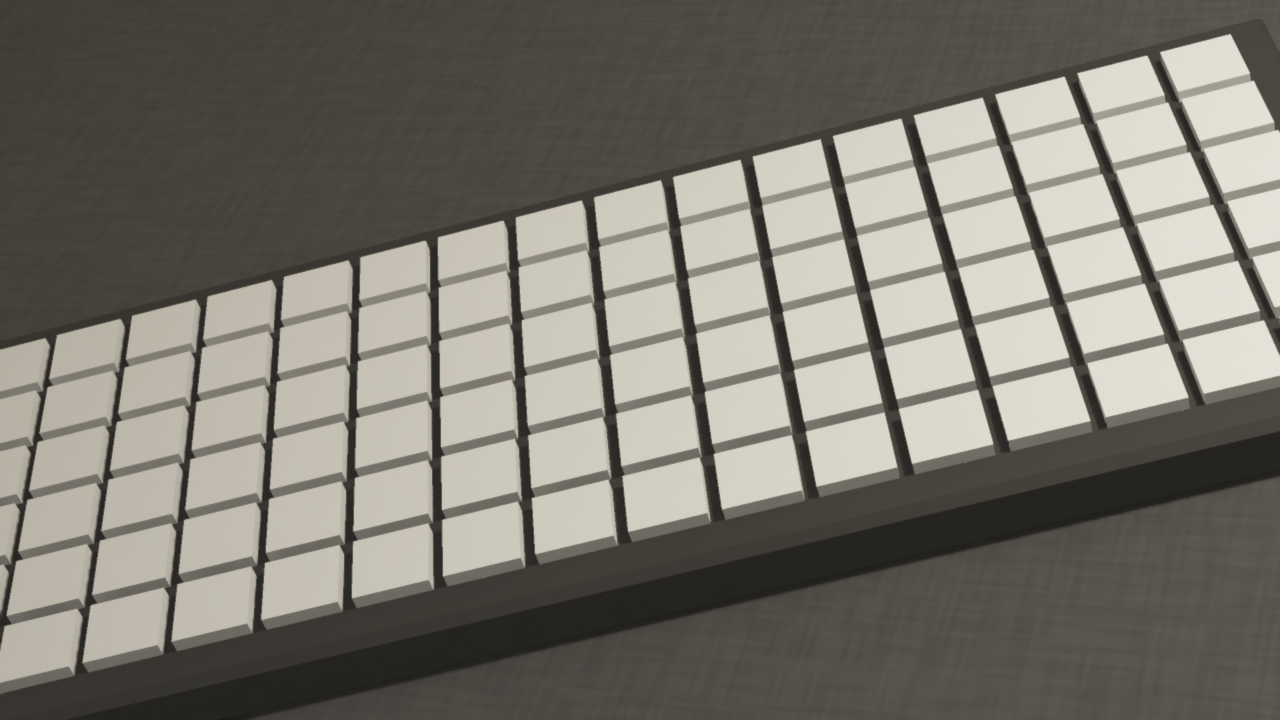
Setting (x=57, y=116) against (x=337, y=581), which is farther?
(x=57, y=116)

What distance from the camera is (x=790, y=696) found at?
1.445 ft

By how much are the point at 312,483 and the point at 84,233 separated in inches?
6.18

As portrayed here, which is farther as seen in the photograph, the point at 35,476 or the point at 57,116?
the point at 57,116

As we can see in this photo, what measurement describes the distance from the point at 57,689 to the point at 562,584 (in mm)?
106

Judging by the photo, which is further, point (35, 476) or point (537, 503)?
point (35, 476)

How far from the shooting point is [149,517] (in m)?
0.500

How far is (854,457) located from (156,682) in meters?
0.146

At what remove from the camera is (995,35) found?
580 millimetres

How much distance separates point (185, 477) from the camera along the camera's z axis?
0.511 m

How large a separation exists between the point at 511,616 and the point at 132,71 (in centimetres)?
28.2

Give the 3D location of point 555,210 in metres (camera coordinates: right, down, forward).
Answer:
(-0.020, -0.035, 0.544)

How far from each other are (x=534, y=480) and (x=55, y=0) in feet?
1.048

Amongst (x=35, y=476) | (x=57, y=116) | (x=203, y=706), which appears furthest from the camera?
(x=57, y=116)

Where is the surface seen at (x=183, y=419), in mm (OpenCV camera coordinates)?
(-102, 13, 523)

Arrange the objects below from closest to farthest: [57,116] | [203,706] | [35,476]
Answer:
[203,706] < [35,476] < [57,116]

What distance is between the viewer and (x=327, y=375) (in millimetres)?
520

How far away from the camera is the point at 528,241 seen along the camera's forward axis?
53.8cm

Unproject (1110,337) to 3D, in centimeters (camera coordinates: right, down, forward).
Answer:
(9.3, -0.4, 46.5)

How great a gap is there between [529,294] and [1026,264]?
4.38 inches

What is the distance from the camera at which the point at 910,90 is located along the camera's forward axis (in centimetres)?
57.2

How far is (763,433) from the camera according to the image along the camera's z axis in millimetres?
471

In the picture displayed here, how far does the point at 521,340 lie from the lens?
51.7 centimetres
